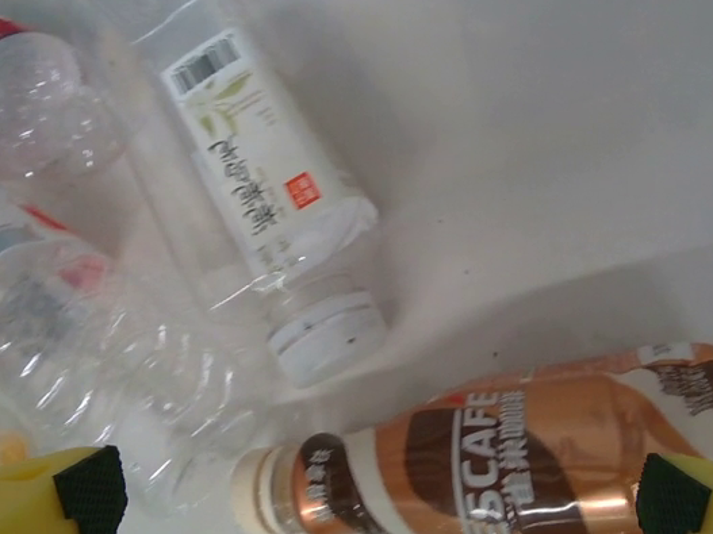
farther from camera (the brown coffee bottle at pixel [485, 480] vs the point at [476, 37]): point at [476, 37]
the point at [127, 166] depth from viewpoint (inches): 10.4
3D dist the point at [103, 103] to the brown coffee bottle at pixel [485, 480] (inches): 9.3
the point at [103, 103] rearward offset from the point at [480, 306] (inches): 2.1
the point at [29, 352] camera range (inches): 7.7
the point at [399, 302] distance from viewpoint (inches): 8.4
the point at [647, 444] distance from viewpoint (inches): 4.9
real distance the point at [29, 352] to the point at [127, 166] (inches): 4.2
